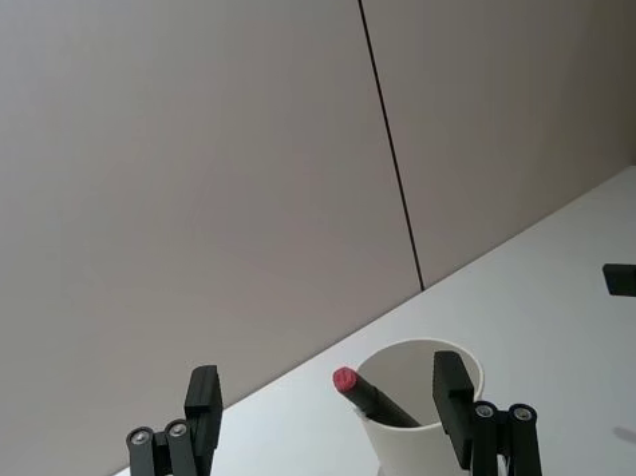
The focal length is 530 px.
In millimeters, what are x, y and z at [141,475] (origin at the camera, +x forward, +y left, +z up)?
(149, 49, -66)

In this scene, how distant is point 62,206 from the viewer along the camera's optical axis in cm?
41.8

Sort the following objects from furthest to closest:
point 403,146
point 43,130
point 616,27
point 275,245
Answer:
point 616,27 → point 403,146 → point 275,245 → point 43,130

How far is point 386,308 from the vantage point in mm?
627

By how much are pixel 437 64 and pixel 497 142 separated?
139 millimetres

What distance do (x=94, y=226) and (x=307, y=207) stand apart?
0.672 ft

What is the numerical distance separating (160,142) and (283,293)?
0.200 metres

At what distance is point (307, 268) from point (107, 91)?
10.24 inches

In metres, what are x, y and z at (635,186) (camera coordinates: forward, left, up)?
(0.751, -0.450, 0.073)

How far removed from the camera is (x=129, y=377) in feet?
1.587

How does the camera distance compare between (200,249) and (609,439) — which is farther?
(200,249)

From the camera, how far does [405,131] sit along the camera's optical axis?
0.578m

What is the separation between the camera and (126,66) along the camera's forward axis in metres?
0.416

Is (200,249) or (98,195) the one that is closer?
(98,195)

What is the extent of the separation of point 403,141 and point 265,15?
20.6 cm

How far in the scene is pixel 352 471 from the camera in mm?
436

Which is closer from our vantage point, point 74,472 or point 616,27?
point 74,472

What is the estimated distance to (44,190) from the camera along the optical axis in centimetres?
40.8

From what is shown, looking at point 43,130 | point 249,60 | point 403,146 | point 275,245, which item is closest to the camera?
point 43,130

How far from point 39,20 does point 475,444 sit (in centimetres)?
40.3

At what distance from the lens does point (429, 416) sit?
0.397 metres

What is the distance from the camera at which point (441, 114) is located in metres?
0.597

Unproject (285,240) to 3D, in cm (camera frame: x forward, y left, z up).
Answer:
(53.5, 3.3, -0.2)
